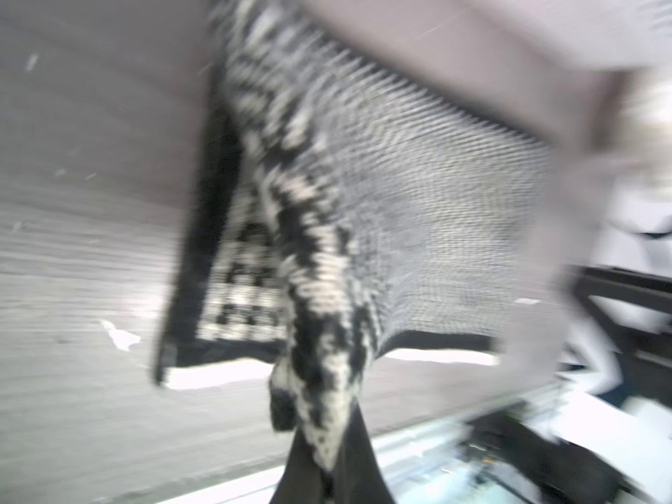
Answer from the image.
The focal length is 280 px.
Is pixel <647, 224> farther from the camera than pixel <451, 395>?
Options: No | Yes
Yes
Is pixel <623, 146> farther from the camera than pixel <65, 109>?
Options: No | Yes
Yes
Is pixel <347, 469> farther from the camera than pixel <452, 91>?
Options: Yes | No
No
